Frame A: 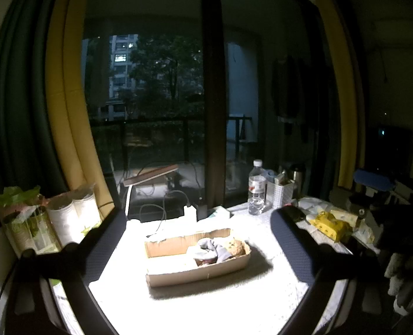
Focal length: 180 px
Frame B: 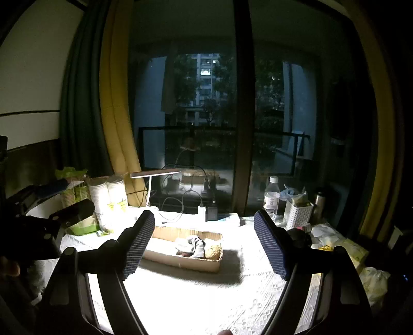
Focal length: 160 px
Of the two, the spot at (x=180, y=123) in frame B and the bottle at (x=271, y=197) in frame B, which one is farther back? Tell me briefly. The spot at (x=180, y=123) in frame B is the farther one.
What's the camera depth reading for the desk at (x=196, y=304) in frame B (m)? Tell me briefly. It's roughly 0.284 metres from the lens.
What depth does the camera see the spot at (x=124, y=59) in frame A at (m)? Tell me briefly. Roughly 0.539 metres from the viewpoint.
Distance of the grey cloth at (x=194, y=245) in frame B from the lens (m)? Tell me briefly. 0.440 metres, roughly.
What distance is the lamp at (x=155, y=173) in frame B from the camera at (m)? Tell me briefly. Depth: 0.444 metres.
